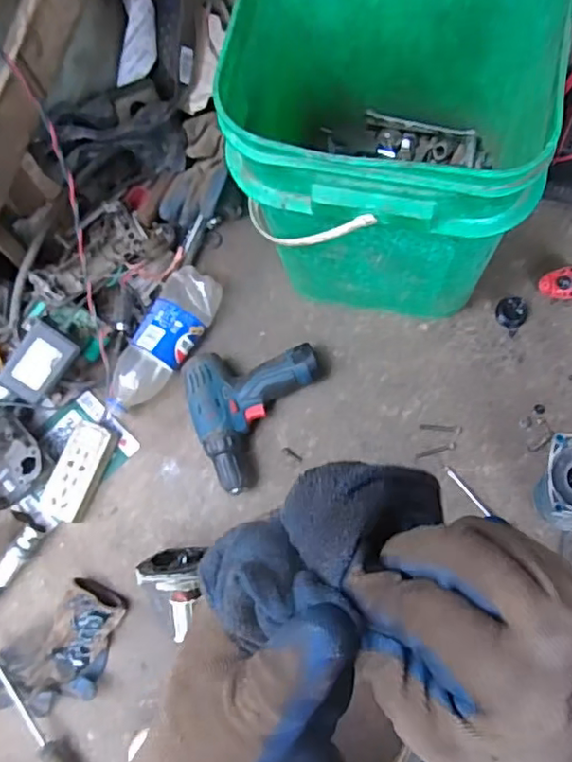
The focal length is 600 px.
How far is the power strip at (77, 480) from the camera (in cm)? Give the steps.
Edge pixels: (100, 424), (52, 525)
True span ≈ 14.8 cm
Span in the image = √((100 − 52)² + (525 − 424)²) = 112 px
Depth = focal length × true span ÷ span in the image = 600 × 14.8 ÷ 112 = 79.3 cm
